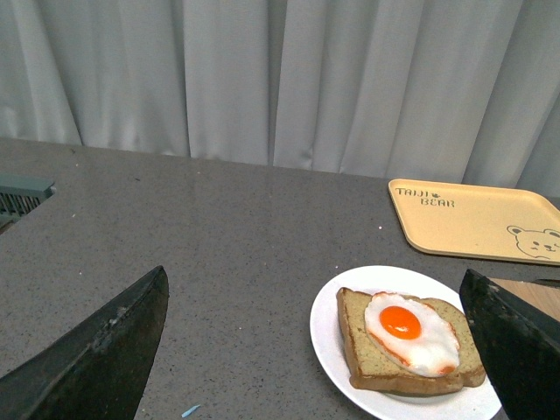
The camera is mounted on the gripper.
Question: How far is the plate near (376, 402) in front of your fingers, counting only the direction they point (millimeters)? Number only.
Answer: 106

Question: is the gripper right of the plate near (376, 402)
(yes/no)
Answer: No

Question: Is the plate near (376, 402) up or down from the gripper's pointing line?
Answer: down

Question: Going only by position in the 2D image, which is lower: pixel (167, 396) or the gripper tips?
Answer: Pixel (167, 396)

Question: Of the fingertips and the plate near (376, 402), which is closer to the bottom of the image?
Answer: The plate near (376, 402)

